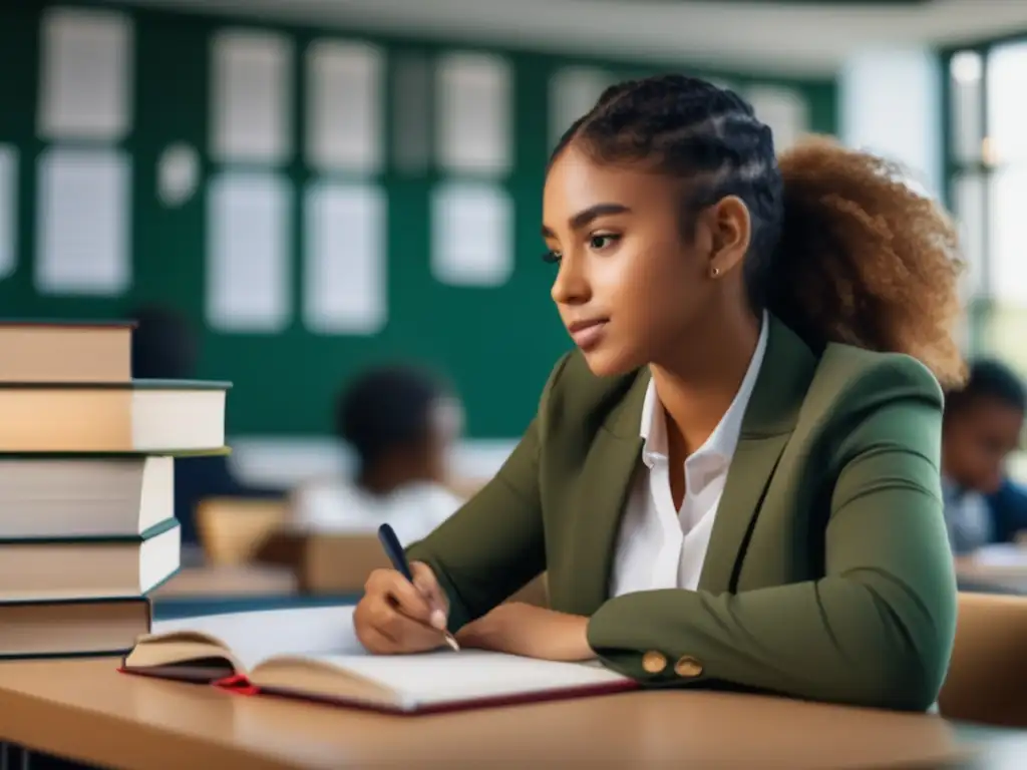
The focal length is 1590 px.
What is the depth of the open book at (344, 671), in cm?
118.8
